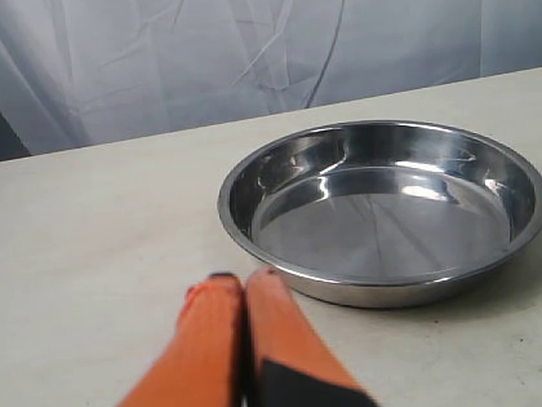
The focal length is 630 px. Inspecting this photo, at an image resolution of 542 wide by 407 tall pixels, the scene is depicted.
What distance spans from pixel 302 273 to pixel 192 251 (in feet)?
0.442

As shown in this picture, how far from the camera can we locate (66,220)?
0.571m

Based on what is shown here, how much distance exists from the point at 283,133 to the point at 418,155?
0.564 ft

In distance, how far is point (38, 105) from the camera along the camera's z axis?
790 millimetres

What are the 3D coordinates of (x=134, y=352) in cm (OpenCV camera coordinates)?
(-8.9, 9.6, 41.9)

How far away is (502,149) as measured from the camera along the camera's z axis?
516 millimetres

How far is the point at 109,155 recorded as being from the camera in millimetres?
688

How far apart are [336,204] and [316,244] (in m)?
0.062

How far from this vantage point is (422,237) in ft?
1.639

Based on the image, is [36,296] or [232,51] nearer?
[36,296]

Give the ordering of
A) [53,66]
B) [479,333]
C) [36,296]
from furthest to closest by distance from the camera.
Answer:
[53,66] > [36,296] > [479,333]

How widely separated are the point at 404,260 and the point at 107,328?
0.218 m

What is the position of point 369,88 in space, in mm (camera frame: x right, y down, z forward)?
(128, -150, 826)

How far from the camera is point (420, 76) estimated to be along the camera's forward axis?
2.712 feet

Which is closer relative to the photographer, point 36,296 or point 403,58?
point 36,296

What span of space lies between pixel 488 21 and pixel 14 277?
631 mm

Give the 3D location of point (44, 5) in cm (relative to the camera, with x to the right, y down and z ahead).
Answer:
(-26.4, -23.0, 71.6)

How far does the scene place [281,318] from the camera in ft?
0.318

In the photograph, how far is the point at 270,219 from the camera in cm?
53.4

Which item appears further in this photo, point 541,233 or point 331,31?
point 331,31

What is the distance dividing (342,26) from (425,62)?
0.122m

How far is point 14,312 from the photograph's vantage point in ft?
1.519

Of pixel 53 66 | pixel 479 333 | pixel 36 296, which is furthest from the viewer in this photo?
pixel 53 66
